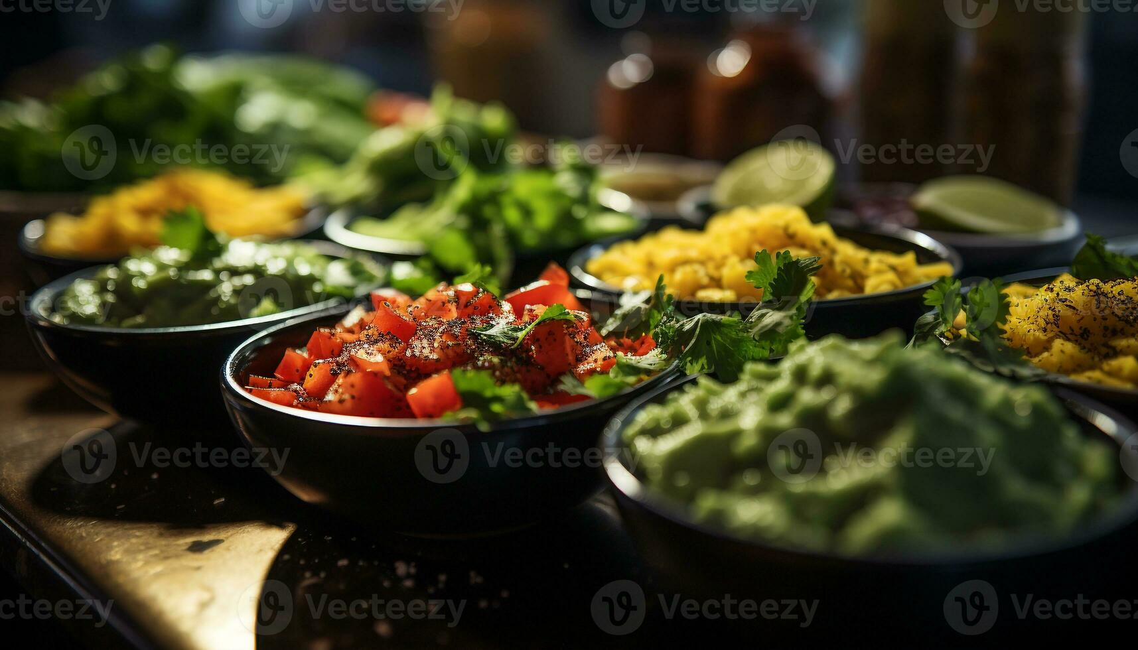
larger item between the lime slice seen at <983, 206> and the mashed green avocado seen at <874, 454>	The mashed green avocado
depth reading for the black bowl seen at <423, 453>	38.7 cm
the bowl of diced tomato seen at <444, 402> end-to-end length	12.8 cm
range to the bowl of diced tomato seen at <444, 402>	39.8 cm
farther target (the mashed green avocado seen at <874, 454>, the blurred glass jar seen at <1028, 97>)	The blurred glass jar
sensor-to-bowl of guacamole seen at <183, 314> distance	50.3 cm
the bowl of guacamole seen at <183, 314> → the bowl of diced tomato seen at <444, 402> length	14.9 cm
